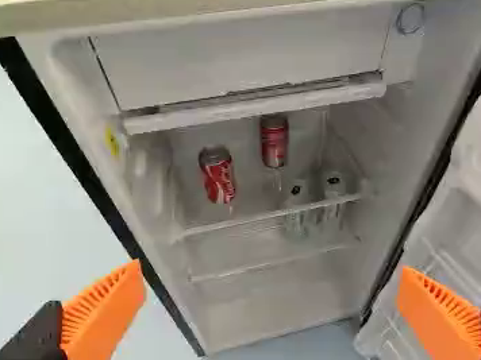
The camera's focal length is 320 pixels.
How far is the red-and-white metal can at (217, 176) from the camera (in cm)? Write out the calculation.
Real span ~ 10.6 cm
Edges: (213, 147), (221, 202)
Span in pixels = sqrt((221 - 213)**2 + (202 - 147)**2) = 56 px
Depth = focal length * real span / span in pixels = 320 * 10.6 / 56 = 60.6 cm
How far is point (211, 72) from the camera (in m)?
0.366
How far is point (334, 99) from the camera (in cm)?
42.4
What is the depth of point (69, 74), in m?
0.278
